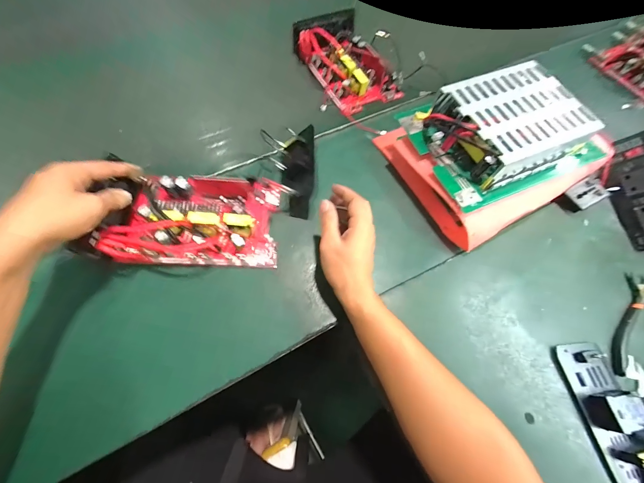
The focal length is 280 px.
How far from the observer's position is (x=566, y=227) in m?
0.42

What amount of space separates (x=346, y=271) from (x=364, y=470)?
0.35 metres

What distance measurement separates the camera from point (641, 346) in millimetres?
367

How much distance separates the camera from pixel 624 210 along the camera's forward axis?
41.9cm

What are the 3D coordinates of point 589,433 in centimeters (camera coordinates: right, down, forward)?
(28.9, 20.8, 30.1)

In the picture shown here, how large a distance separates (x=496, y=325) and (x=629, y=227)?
269 millimetres

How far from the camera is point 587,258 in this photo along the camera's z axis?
0.39m

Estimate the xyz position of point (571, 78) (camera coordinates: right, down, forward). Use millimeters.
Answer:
(506, -331, 563)

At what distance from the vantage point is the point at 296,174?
422mm

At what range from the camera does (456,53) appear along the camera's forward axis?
74.5 cm

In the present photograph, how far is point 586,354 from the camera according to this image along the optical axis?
12.82 inches

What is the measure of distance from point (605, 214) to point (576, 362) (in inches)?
9.31

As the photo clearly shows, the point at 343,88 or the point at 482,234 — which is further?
the point at 343,88

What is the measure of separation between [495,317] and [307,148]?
0.35m

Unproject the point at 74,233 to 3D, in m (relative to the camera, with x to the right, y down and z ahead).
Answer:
(-0.249, -0.008, 0.280)

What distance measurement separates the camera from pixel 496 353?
34.1 cm

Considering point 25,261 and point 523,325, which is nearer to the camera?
point 25,261

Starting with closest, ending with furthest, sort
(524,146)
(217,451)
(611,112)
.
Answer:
1. (524,146)
2. (217,451)
3. (611,112)

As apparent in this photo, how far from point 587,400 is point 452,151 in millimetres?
340

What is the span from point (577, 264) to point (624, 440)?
20.6 centimetres

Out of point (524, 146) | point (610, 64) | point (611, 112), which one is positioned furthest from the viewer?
point (610, 64)

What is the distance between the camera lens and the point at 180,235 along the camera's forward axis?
0.37 meters
